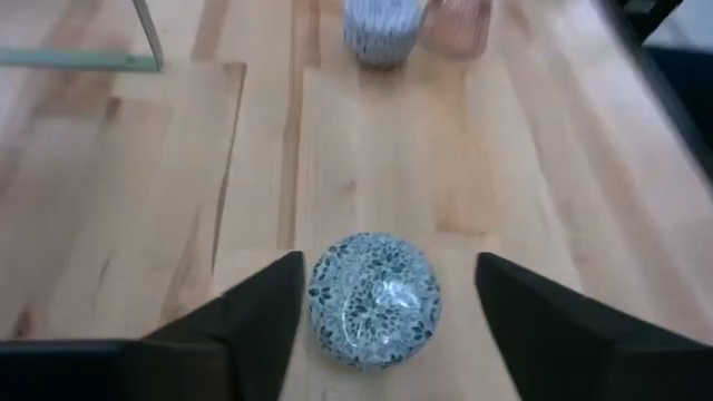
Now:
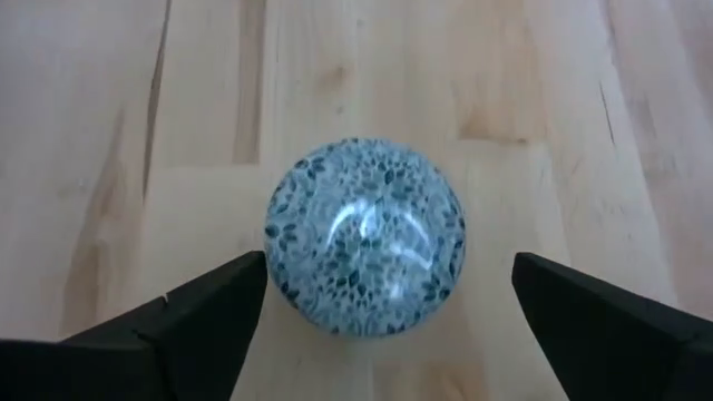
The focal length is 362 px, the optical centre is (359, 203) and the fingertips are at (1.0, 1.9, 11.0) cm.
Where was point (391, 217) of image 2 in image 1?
[391, 283]
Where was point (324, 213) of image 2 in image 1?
[348, 280]
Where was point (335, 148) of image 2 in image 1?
[354, 238]
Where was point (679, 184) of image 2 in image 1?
[597, 264]
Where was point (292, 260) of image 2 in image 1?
[328, 310]
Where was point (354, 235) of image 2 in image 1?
[368, 295]
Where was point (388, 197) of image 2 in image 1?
[389, 270]
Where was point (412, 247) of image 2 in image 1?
[406, 303]
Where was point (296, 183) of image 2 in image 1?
[330, 261]
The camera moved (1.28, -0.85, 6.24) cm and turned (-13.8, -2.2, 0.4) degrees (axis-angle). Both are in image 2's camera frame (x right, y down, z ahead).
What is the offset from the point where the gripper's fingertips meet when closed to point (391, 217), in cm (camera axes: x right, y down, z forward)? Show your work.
Match in image 1: (391, 283)
Lens distortion: small
Corrected for the turn = (391, 283) rotated by (13.8, 2.2, -0.4) degrees = (404, 194)
Disparity in y = 194 − 217 = -23 px
Pixels from centre = 194 − 203 = -9 px
Depth = (focal length × move down − pixels from centre × move ahead) / disparity = (362 × (-0.85) − (-9) × 6.24) / (-23) = (-307.7 − (-56.16)) / (-23) = -251.54 / (-23) = 10.9 cm
Right of the camera = (x − centre x) × depth / focal length = (391 − 359) × 10.9 / 362 = 1.0 cm
Down from the camera = (y − centre y) × depth / focal length = (217 − 203) × 10.9 / 362 = 0.4 cm
From the fingertips = (right, down, depth) − fingertips = (1.0, 0.4, 10.9) − (1.0, 1.9, 11.0) = (0.0, -1.5, -0.1) cm
Would the fingertips close on that exact spot? maybe
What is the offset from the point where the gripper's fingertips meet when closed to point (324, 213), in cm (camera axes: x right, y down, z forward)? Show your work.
Match in image 1: (348, 280)
Lens distortion: small
Corrected for the turn = (348, 280) rotated by (13.8, 2.2, -0.4) degrees = (362, 192)
Disparity in x = 362 − 324 = 38 px
Pixels from centre = 362 − 359 = 3 px
Depth = (focal length × move right − pixels from centre × move ahead) / disparity = (362 × 1.28 − 3 × 6.24) / 38 = (463.36 − 18.72) / 38 = 444.64 / 38 = 11.7 cm
Right of the camera = (x − centre x) × depth / focal length = (324 − 359) × 11.7 / 362 = -1.1 cm
Down from the camera = (y − centre y) × depth / focal length = (213 − 203) × 11.7 / 362 = 0.3 cm
From the fingertips = (right, down, depth) − fingertips = (-1.1, 0.3, 11.7) − (1.0, 1.9, 11.0) = (-2.1, -1.6, 0.7) cm
Would the fingertips close on that exact spot? maybe
